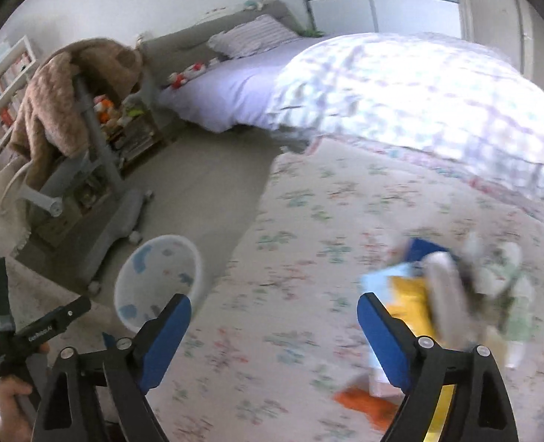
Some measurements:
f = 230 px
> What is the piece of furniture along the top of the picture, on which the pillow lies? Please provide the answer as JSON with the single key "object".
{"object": "bed"}
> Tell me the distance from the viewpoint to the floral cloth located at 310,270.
27.1 cm
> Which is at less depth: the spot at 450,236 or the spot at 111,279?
the spot at 450,236
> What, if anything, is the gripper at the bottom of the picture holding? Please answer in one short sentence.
The gripper does not appear to be holding anything.
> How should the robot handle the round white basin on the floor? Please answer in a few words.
Grip it gently by the rim.
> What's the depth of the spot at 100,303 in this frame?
72.4 cm
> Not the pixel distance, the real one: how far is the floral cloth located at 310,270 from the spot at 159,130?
165.7 cm
